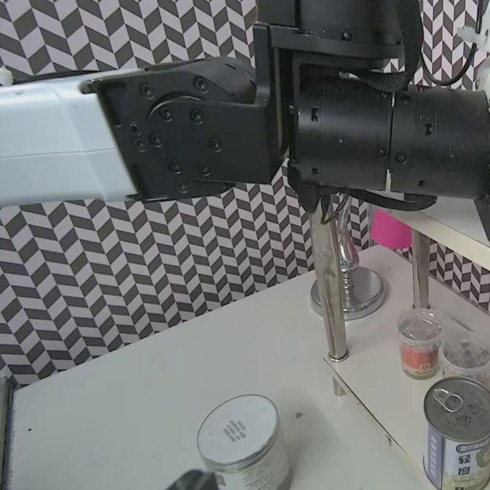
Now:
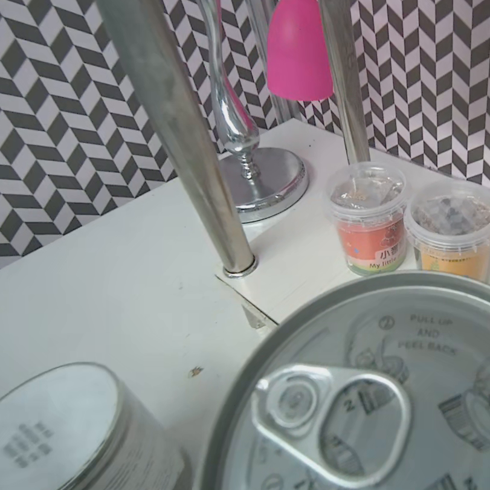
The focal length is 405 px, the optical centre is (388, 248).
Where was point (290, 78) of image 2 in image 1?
[385, 236]
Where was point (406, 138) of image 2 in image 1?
[458, 277]
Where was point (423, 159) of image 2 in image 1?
[468, 293]
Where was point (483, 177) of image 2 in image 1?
out of view
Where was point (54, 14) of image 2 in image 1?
hidden
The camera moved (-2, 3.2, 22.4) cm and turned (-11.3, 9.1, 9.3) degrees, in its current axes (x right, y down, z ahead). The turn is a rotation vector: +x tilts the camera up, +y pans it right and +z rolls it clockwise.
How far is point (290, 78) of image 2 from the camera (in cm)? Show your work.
Match in image 1: (385, 236)
Lens distortion: small, but non-square pixels can throw off triangulation
Depth by eye: about 47.5 cm
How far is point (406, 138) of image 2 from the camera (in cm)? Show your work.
Match in image 1: (458, 277)
Lens distortion: small, but non-square pixels can throw off triangulation
Depth by eye: about 59.9 cm
